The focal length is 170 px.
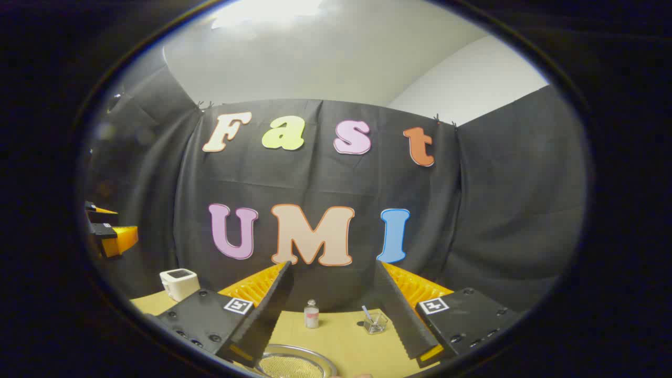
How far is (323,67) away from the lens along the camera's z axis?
161.1 centimetres

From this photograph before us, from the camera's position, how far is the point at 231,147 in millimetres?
736

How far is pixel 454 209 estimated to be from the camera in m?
0.848

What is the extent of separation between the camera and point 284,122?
0.816m

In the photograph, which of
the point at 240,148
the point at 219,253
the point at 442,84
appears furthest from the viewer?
the point at 442,84

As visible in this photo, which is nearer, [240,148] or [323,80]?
[240,148]

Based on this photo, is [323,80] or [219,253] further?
[323,80]

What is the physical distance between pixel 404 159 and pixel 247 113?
96.1cm

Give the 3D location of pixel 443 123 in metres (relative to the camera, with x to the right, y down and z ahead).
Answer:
(0.826, -0.619, 1.015)

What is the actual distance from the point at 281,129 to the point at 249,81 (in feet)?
6.080

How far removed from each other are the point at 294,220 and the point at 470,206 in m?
0.966

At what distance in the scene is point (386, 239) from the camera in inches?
29.42

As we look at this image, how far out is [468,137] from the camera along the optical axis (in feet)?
2.896

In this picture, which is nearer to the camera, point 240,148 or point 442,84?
point 240,148

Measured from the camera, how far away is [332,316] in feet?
2.081

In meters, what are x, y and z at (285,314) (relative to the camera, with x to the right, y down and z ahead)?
(-0.252, 0.681, 0.602)

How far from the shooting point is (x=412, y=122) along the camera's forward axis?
0.976 metres

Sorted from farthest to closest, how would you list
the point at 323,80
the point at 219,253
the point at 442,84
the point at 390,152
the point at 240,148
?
the point at 323,80
the point at 442,84
the point at 390,152
the point at 240,148
the point at 219,253

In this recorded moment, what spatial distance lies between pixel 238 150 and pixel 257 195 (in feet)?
0.980

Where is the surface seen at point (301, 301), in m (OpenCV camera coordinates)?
(-0.170, 0.593, 0.649)

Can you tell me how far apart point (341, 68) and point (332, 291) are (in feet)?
8.426

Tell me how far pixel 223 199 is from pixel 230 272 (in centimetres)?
41.5

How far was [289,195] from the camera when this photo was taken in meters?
0.729
